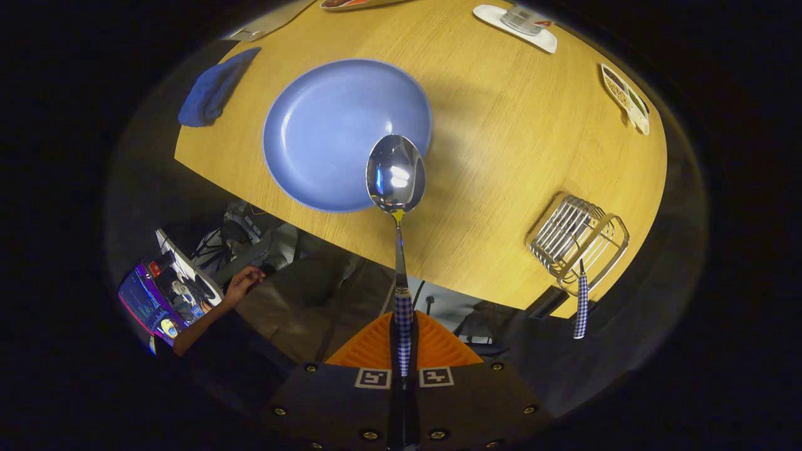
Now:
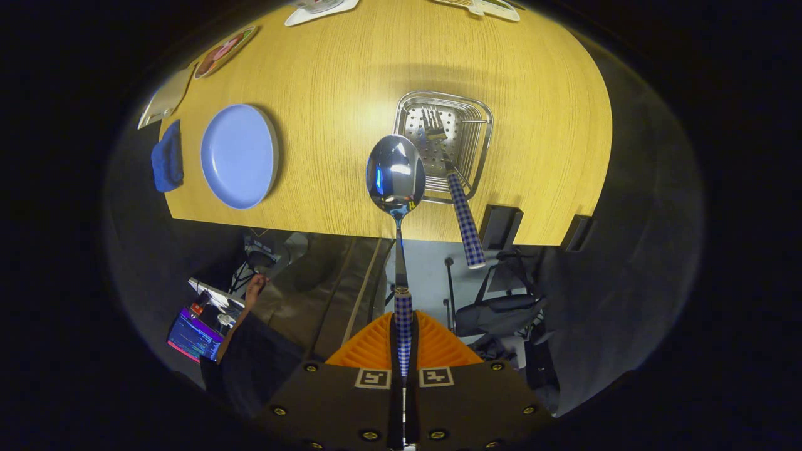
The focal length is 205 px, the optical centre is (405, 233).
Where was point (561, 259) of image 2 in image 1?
[528, 322]
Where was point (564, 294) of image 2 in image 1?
[526, 352]
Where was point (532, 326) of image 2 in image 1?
hidden
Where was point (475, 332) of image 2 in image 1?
hidden
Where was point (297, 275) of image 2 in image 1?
[305, 286]
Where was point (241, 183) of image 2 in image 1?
[318, 168]
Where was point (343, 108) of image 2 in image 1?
[512, 159]
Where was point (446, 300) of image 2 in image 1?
hidden
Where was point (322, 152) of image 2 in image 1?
[464, 191]
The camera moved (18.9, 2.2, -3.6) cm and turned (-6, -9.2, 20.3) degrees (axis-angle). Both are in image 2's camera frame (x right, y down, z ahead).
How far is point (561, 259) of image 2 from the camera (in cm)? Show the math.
In image 1: (528, 322)
Lens distortion: too large to triangulate
Depth by eye ≈ 88.1 cm
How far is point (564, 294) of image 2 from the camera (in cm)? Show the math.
In image 1: (526, 352)
Lens distortion: too large to triangulate
Depth by eye ≈ 75.3 cm
